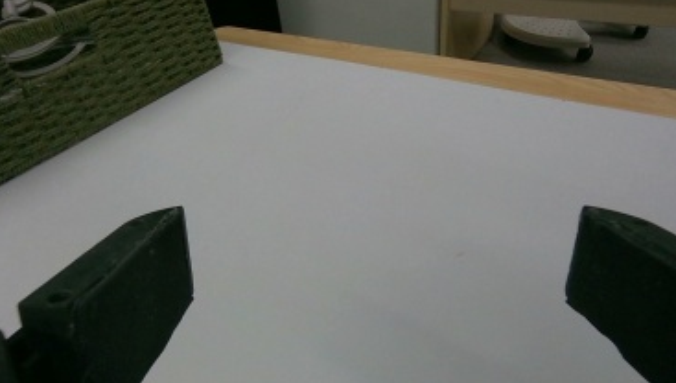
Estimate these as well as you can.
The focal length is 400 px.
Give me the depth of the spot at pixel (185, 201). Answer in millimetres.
That's 335 mm.
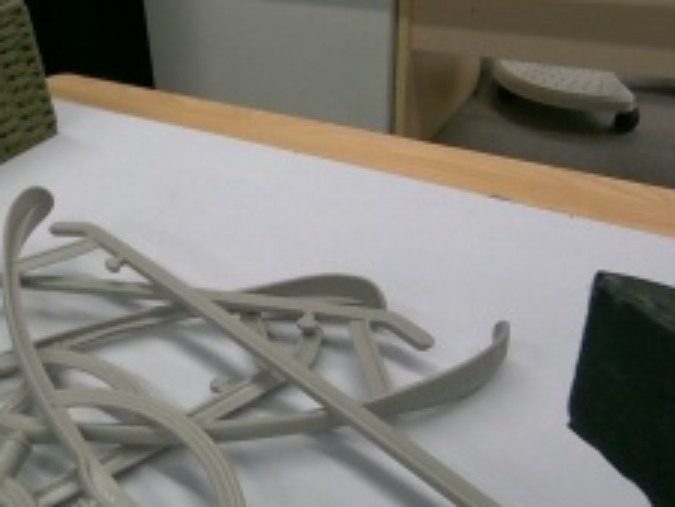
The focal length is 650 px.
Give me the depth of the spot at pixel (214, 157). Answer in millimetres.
That's 513 mm.
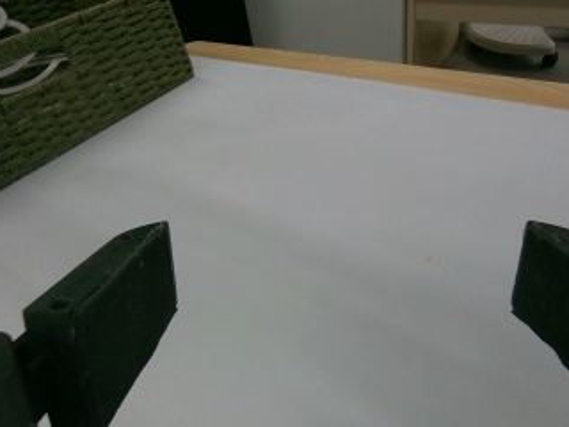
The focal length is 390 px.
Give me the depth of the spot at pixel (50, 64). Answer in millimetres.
That's 421 mm.
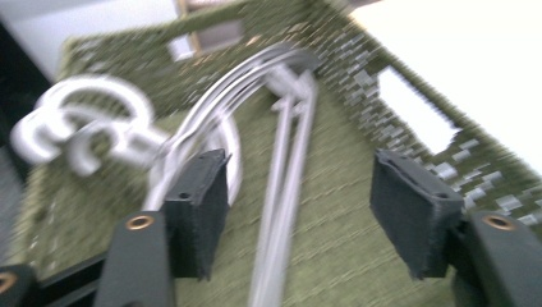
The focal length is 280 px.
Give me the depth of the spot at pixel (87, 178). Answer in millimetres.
That's 214 mm.
